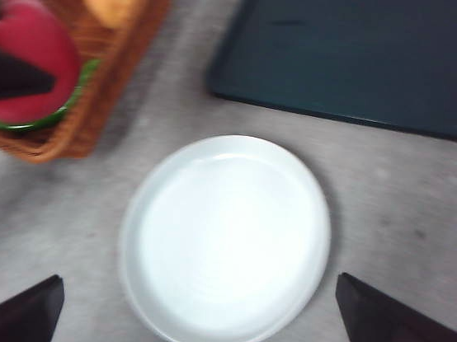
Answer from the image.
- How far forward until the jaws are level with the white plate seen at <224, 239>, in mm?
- 184 millimeters
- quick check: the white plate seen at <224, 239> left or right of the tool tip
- right
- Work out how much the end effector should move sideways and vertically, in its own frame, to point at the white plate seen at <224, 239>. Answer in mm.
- 21 millimeters to the right / 80 millimeters down
